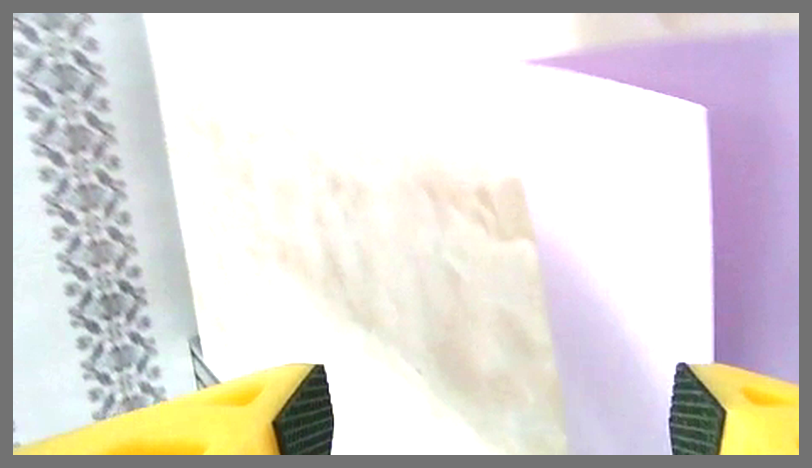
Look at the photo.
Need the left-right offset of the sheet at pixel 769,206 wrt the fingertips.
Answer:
Right: 6.9 cm
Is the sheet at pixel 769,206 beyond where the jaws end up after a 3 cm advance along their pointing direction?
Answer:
Yes
